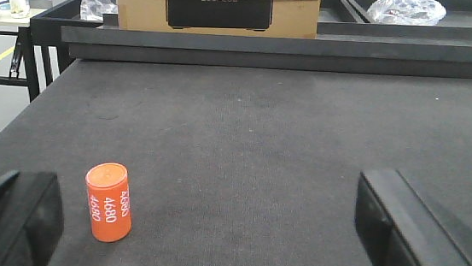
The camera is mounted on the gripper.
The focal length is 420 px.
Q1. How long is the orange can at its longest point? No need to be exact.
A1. Around 9cm.

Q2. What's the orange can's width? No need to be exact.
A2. Around 4cm.

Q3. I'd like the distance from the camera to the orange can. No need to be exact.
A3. Around 48cm.

